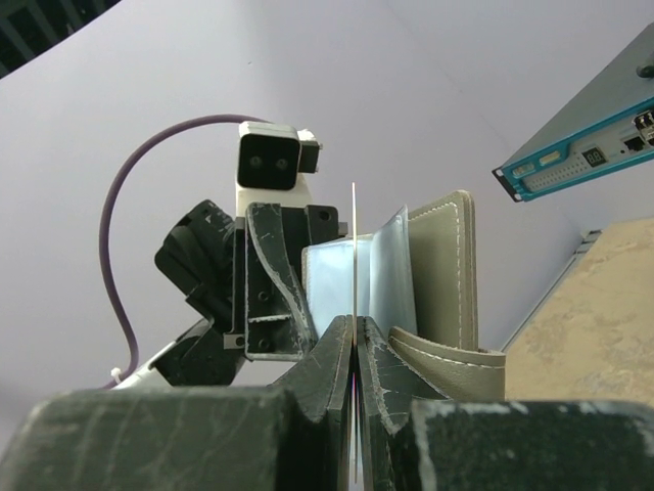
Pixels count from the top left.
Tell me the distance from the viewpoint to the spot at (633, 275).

656 millimeters.

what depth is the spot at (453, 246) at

131 millimeters.

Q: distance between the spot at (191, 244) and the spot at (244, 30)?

586 millimeters.

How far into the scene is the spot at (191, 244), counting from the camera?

361 millimeters.

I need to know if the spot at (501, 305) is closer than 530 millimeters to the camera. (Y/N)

N.

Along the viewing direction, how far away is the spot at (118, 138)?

749 millimeters.

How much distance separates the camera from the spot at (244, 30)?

804 millimeters.

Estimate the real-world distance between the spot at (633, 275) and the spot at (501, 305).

255 millimeters.

